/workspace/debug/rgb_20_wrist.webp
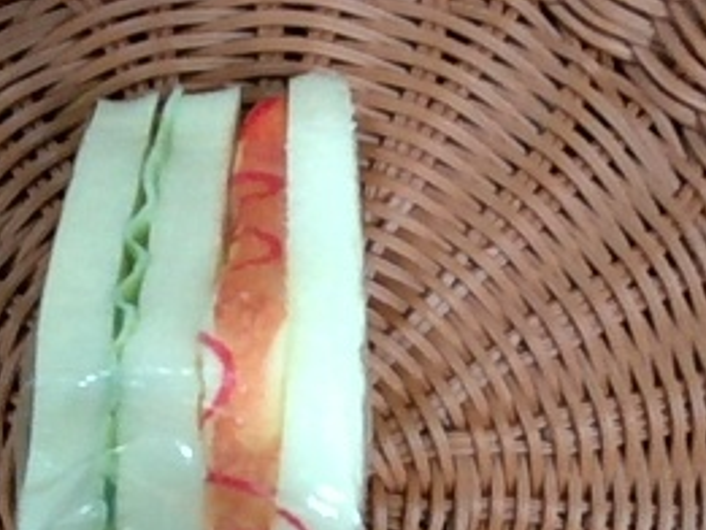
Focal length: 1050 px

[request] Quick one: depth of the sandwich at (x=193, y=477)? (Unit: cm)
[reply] I'd estimate 13.4 centimeters.
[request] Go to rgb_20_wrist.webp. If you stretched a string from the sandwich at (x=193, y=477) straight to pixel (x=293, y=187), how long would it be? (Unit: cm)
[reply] Roughly 5.4 centimeters in a straight line.
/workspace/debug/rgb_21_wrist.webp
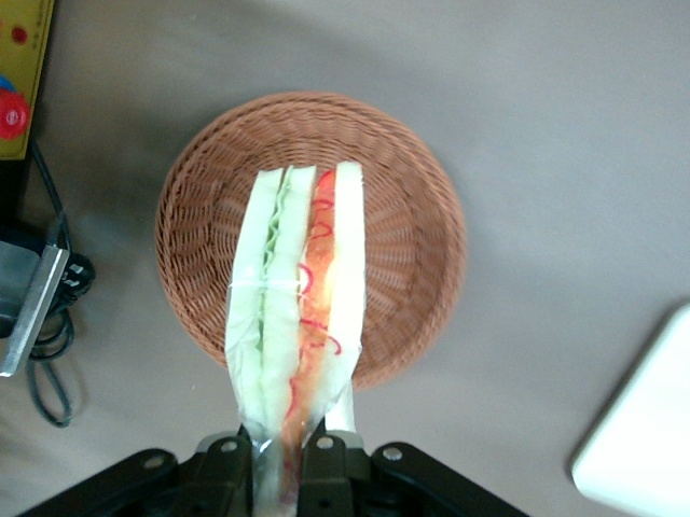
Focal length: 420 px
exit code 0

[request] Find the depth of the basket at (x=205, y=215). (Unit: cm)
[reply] Roughly 42.4 centimeters from the viewpoint.
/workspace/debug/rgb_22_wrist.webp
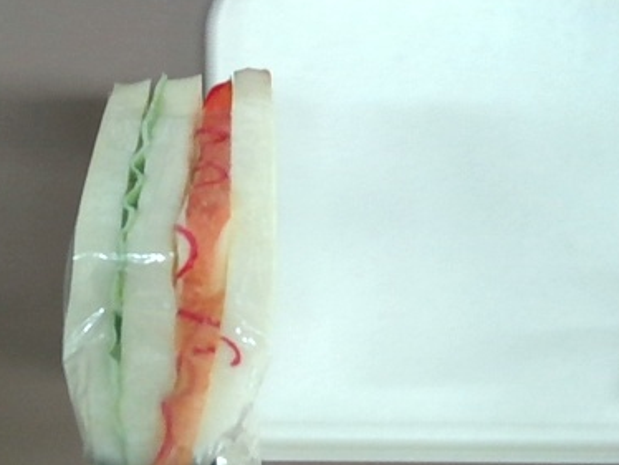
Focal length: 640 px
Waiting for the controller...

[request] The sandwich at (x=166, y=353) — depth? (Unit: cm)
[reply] Close to 13.2 centimeters.
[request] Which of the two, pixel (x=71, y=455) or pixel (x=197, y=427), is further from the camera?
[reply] pixel (x=71, y=455)
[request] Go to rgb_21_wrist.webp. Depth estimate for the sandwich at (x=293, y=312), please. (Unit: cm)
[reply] The depth is 14.0 centimeters.
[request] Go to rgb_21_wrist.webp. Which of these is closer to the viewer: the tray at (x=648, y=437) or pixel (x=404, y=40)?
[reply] Pixel (x=404, y=40) is in front.
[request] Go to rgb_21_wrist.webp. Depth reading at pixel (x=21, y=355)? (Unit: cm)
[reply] It's 41.3 centimeters away.
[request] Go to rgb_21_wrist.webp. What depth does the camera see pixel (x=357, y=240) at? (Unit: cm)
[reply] The camera is 16.3 centimeters from pixel (x=357, y=240).
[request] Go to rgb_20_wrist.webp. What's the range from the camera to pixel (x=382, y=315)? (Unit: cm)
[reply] 21.3 centimeters, roughly.
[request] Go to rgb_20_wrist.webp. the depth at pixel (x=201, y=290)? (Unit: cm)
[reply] It's 15.2 centimeters away.
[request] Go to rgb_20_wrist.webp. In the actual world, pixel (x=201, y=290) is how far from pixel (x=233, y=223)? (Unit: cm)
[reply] Just about 1.6 centimeters.
